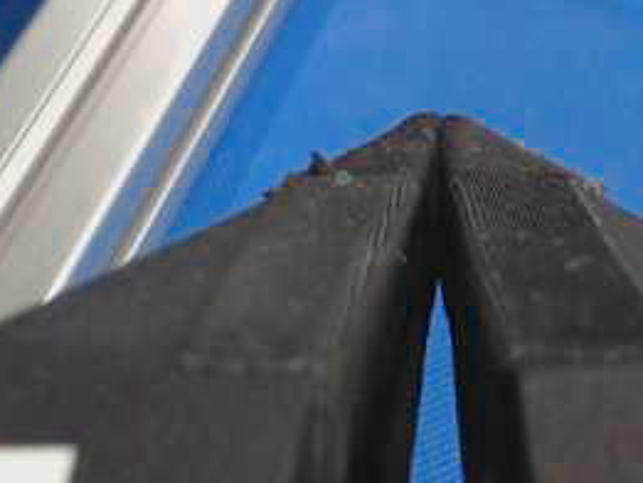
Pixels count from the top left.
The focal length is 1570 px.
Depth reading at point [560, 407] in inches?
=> 2.8 in
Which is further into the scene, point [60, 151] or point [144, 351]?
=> point [60, 151]
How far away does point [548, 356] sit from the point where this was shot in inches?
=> 3.1 in
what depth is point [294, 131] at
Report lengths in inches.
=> 9.4 in
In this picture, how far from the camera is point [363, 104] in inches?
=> 9.5 in
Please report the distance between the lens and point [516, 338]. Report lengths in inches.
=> 3.2 in
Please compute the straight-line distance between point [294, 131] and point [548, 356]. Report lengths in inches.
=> 6.4 in
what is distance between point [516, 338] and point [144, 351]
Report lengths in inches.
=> 0.7 in
